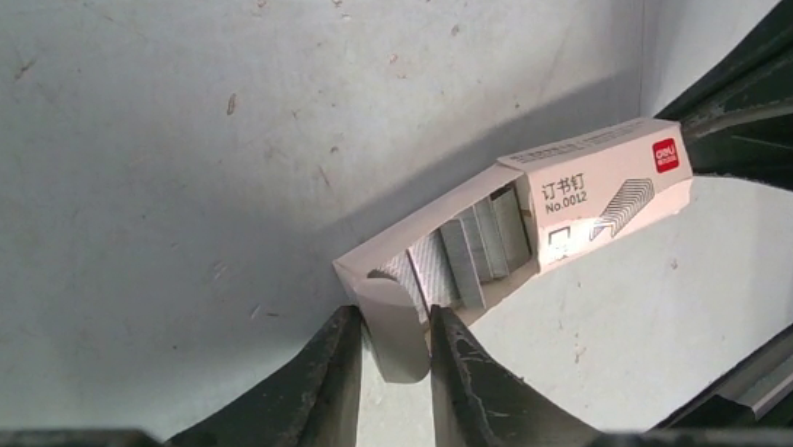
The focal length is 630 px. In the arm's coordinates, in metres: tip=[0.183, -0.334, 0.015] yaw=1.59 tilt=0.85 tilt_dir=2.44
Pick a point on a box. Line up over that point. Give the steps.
Box: at (569, 194)
Where the gripper would land: (392, 321)
Gap right in the picture ≈ 0.048 m
Gap up in the picture ≈ 0.026 m
Picture right, in the arm's axes = (cos(yaw), sin(yaw)) = (cos(1.59), sin(1.59)) = (-0.019, 1.000)
Picture up, in the arm's axes = (-sin(yaw), cos(yaw)) = (-1.000, -0.019)
Move = gap right × picture right + gap up × picture up = 0.048 × (-0.019, 1.000) + 0.026 × (-1.000, -0.019) = (-0.027, 0.048) m
Target = tip + move = (0.183, -0.334) + (-0.027, 0.048) = (0.156, -0.286) m
Length of the move = √((-0.027)² + 0.048²) = 0.055 m
Lined up already (within 0.02 m)? 0.055 ≥ 0.02, so no
